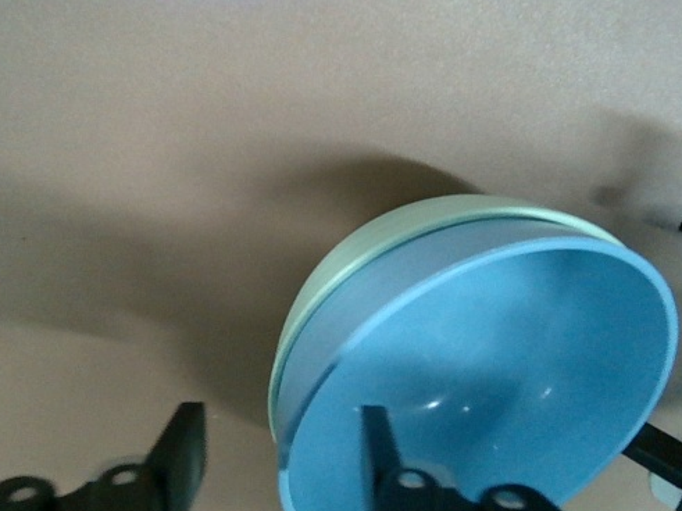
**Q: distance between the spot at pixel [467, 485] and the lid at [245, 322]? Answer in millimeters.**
I don't see the lid anywhere in the frame.

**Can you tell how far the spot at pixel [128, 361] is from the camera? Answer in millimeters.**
218 millimetres

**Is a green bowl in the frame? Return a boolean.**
true

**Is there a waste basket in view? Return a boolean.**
false

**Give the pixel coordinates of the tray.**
I'd need a view that shows the tray, and this one doesn't.

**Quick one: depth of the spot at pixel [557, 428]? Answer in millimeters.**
211 millimetres

